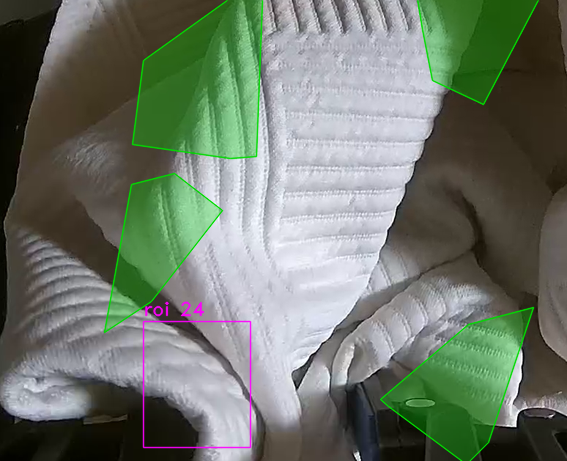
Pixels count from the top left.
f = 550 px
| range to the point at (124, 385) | 88 mm |
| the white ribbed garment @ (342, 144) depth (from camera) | 100 mm |
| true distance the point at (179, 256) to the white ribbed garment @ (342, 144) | 36 mm |
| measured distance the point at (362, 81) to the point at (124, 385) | 69 mm |
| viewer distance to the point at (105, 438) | 86 mm |
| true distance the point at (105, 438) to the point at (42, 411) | 13 mm |
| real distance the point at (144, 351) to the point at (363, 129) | 56 mm |
